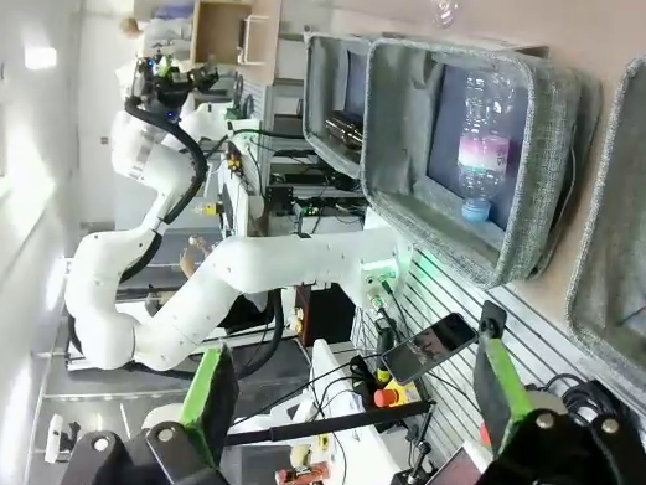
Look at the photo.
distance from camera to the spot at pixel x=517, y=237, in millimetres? approx. 377 millimeters
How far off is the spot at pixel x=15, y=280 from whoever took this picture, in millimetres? approx. 2715 millimeters
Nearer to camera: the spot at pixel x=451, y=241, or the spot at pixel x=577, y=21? the spot at pixel x=577, y=21
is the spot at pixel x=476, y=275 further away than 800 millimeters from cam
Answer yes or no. no
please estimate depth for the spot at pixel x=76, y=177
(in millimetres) approx. 4251 millimeters
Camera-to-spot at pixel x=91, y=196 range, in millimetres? approx. 4409 millimeters
